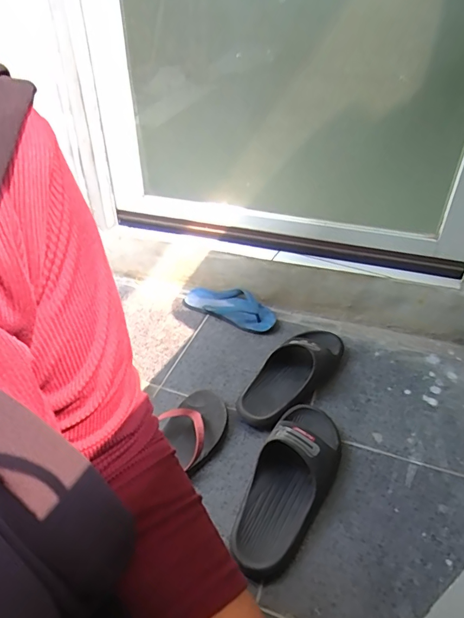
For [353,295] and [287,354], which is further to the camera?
[353,295]

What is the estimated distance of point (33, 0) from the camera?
0.852 m

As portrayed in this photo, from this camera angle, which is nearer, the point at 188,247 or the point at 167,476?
the point at 167,476

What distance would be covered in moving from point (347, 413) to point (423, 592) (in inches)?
11.73

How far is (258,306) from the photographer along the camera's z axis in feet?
3.344

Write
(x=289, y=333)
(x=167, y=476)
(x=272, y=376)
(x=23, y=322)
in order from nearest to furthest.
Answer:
1. (x=23, y=322)
2. (x=167, y=476)
3. (x=272, y=376)
4. (x=289, y=333)

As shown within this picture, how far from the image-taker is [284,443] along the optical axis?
65.4 centimetres

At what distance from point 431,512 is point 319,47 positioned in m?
0.819

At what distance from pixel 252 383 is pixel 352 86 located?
23.49 inches

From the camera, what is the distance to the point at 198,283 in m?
1.088

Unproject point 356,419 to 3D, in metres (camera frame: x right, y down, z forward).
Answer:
(0.231, 0.205, 0.790)

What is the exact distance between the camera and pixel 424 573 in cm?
58.6

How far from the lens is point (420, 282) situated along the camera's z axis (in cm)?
91.7

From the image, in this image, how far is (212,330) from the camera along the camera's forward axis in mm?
990

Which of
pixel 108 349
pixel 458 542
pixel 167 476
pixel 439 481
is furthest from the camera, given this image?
pixel 439 481

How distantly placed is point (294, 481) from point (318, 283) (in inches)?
18.88

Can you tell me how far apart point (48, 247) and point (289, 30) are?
2.674ft

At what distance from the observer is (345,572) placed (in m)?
0.586

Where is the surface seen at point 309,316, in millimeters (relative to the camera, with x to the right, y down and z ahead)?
(185, 17, 1018)

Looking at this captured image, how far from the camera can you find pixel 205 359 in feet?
2.979

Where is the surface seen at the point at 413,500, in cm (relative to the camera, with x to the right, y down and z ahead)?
(28.3, 30.0, 66.8)

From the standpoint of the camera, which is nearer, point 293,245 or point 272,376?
point 272,376
